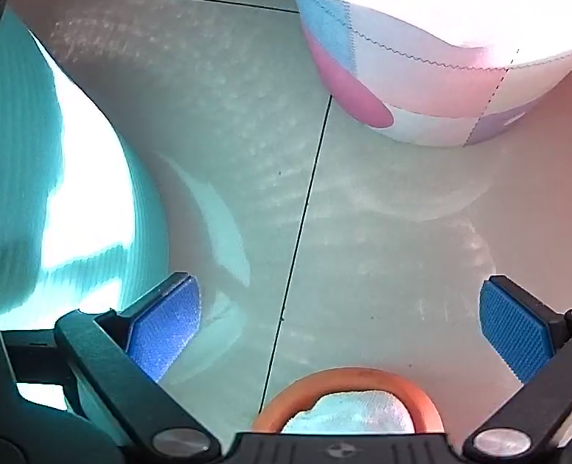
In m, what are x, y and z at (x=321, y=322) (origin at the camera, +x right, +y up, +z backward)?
(0.019, -0.051, -0.302)

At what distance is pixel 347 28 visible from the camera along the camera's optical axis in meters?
0.19

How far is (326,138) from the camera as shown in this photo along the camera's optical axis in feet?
1.03

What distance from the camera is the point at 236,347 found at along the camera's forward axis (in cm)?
30.7

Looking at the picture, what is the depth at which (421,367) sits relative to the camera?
11.52 inches

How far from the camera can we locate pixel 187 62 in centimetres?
33.1

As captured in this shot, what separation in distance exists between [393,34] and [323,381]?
0.18 m

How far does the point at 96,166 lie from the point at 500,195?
8.51 inches

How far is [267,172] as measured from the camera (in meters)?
0.32

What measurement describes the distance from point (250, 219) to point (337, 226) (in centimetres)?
5.0

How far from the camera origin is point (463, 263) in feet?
0.97

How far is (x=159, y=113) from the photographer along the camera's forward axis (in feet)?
1.08

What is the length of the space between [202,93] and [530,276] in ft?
0.73

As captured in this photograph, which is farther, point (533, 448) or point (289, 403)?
point (289, 403)

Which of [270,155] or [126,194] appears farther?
[270,155]

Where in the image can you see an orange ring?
(350, 387)

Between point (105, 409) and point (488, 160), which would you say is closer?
point (105, 409)

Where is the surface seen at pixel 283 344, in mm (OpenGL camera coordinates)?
(-2, -63, -304)
